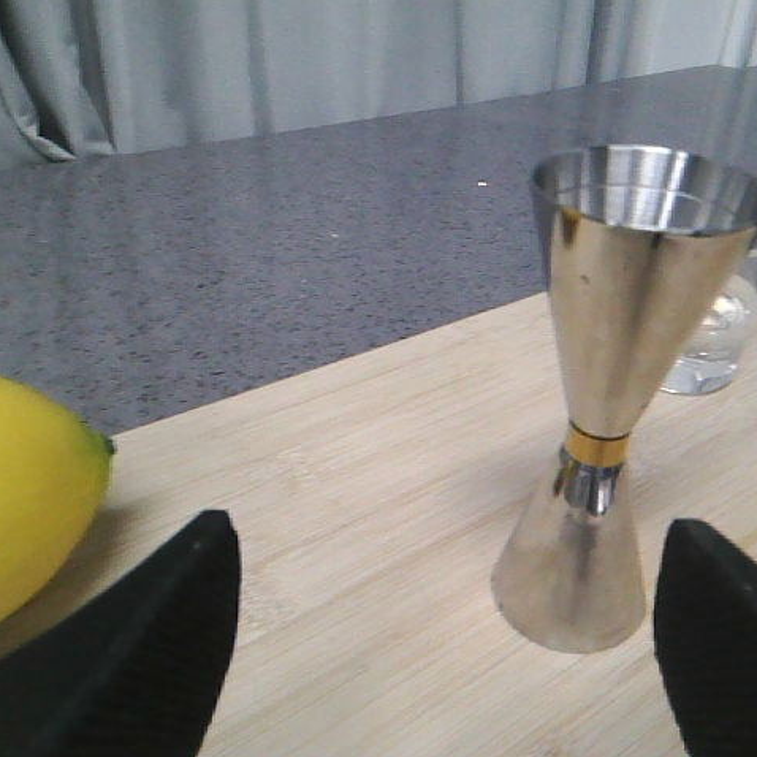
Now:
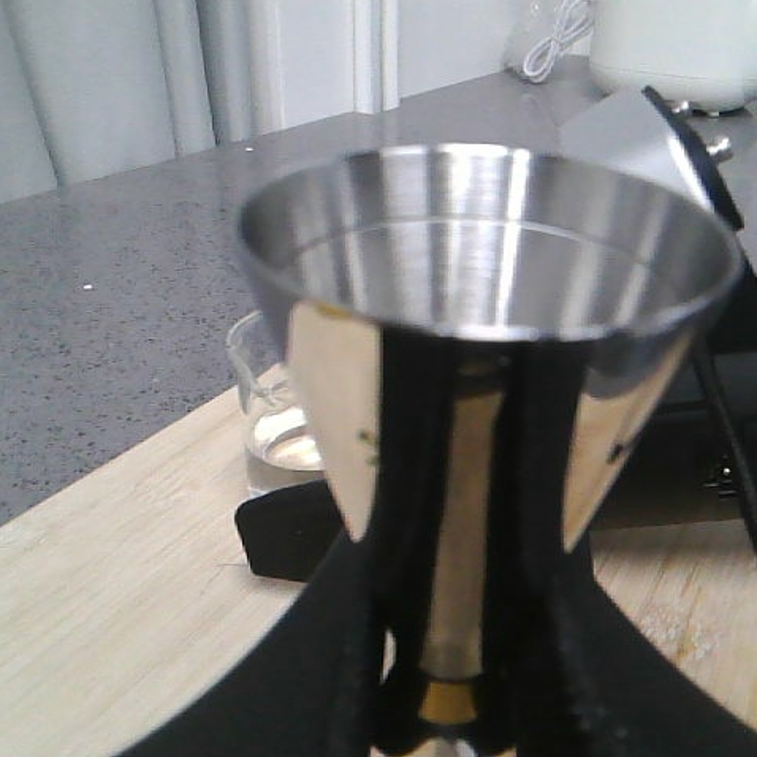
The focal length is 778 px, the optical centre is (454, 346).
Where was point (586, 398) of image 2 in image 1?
moved
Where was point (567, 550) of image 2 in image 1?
on the gripper
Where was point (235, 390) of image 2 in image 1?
hidden
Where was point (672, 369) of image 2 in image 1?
moved
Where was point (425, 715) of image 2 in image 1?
on the gripper
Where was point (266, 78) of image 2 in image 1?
[643, 25]
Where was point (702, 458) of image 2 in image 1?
moved
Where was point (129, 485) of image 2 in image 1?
[525, 321]
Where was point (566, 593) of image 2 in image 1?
on the gripper
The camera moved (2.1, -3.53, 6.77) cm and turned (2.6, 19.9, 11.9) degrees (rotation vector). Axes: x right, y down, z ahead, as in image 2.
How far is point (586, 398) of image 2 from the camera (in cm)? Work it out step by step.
Same point in image 1: it moved, so can't triangulate
Estimated depth ≈ 6.7 cm
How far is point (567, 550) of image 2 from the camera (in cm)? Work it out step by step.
Same point in image 1: it moves with the camera, so can't triangulate
Estimated depth ≈ 8.4 cm
